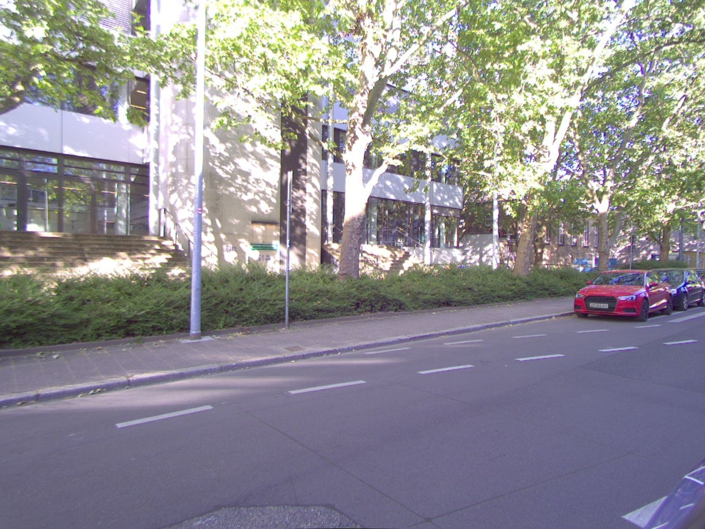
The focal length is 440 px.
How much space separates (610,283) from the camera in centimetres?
1281

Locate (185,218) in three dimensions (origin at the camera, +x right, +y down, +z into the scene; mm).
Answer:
(-6296, -1666, 16419)

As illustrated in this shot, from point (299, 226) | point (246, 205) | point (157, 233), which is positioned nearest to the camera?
point (157, 233)

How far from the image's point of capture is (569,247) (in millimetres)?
53252

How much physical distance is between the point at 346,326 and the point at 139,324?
4.11m

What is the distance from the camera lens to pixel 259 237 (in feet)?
58.7

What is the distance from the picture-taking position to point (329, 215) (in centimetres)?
2142

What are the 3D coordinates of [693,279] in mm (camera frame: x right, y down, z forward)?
(12220, 524, 15830)

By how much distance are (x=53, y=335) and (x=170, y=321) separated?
1.78 meters

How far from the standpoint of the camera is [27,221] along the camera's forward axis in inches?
768

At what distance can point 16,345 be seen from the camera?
650 centimetres

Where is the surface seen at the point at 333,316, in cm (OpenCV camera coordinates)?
(-45, 118, 1028)

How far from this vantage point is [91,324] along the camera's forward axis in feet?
23.7

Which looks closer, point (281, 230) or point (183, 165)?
point (183, 165)

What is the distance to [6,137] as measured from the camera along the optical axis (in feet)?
53.5

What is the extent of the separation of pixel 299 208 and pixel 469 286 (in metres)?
8.37

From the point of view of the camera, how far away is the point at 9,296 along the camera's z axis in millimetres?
6903

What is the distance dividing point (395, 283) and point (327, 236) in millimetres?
8032

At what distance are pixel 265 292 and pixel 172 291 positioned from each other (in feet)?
6.39

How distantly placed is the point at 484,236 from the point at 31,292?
135 feet

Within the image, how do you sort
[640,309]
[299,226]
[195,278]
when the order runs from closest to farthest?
[195,278] < [640,309] < [299,226]

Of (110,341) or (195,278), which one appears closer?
(110,341)

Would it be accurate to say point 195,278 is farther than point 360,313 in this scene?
No
